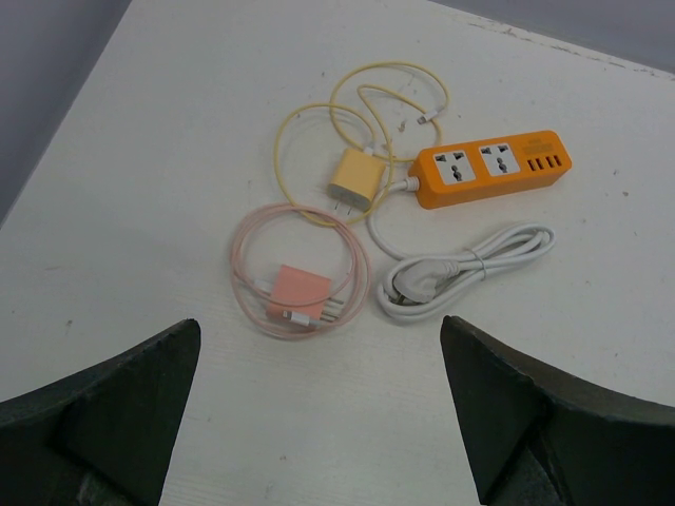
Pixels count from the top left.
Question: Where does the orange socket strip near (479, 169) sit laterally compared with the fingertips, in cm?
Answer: That's 13.6 cm right.

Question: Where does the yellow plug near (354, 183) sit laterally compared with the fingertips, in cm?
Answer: That's 1.9 cm right.

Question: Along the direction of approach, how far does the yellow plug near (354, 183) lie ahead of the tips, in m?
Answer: Approx. 0.207 m.

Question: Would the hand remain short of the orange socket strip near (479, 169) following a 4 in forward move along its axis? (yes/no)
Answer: Yes

